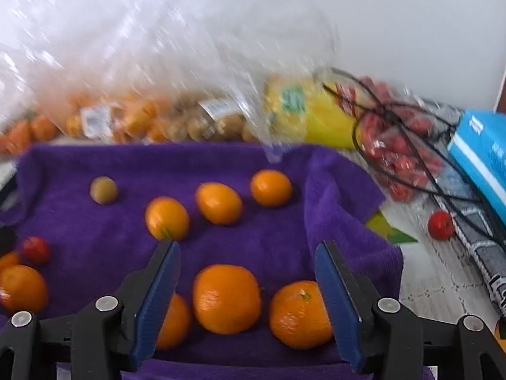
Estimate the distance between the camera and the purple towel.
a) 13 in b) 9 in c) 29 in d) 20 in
b)
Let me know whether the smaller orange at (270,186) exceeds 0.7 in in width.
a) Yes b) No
a)
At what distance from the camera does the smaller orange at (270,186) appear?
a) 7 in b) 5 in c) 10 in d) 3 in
c)
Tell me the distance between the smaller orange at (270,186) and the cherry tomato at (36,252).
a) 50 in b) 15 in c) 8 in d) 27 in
c)
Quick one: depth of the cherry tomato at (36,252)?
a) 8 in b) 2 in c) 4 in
a)
